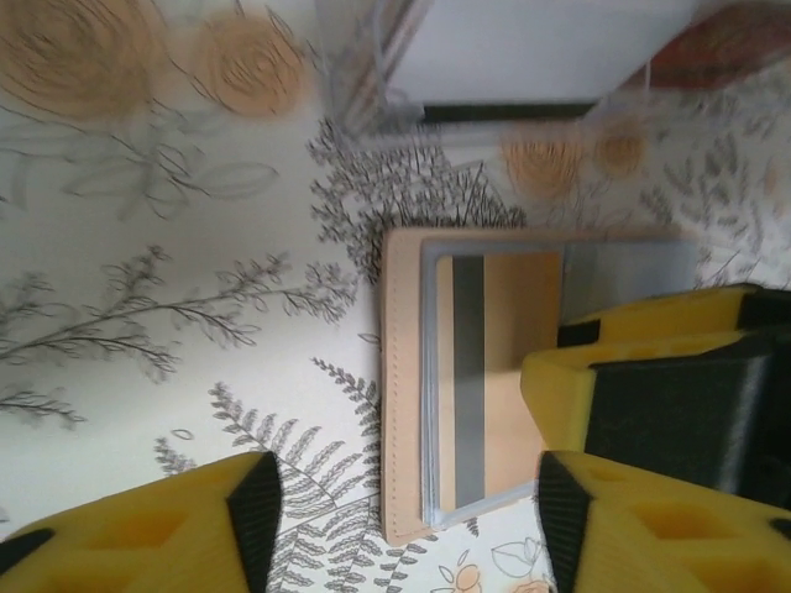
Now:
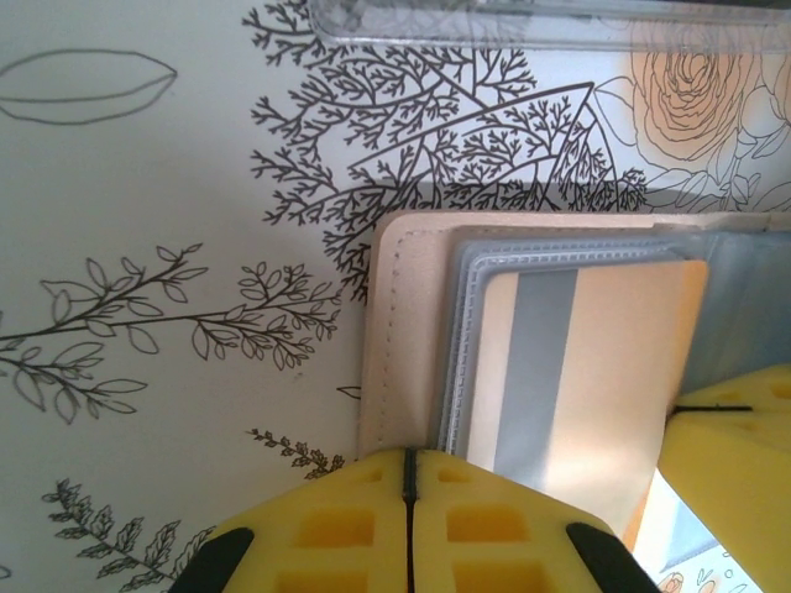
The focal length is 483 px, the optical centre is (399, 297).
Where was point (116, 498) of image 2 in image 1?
[243, 396]
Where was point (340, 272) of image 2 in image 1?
[356, 267]
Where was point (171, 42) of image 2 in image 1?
[274, 158]
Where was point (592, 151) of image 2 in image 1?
[488, 197]
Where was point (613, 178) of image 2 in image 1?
[504, 211]
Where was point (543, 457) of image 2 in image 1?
[483, 374]
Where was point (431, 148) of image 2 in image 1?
[399, 200]
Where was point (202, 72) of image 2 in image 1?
[287, 170]
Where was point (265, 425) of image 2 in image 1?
[320, 355]
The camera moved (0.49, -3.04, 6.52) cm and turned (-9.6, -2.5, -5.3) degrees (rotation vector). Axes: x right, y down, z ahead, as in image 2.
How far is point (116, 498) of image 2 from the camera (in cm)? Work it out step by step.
In image 1: (243, 396)
Lens distortion: small
Without the rotation = (243, 396) rotated by (9.6, 2.5, 5.3) degrees = (264, 300)
Disparity in y = 300 − 498 = -198 px
Pixels from centre = 300 − 297 = 3 px
Depth = (focal length × move down − pixels from centre × move ahead) / disparity = (483 × (-3.04) − 3 × 6.52) / (-198) = (-1468.32 − 19.56) / (-198) = -1487.88 / (-198) = 7.5 cm
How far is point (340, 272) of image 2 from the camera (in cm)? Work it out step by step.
In image 1: (356, 267)
Lens distortion: small
Without the rotation = (356, 267) rotated by (9.6, 2.5, 5.3) degrees = (383, 181)
Disparity in y = 181 − 272 = -91 px
Pixels from centre = 181 − 297 = -116 px
Depth = (focal length × move down − pixels from centre × move ahead) / disparity = (483 × (-3.04) − (-116) × 6.52) / (-91) = (-1468.32 − (-756.32)) / (-91) = -712 / (-91) = 7.8 cm
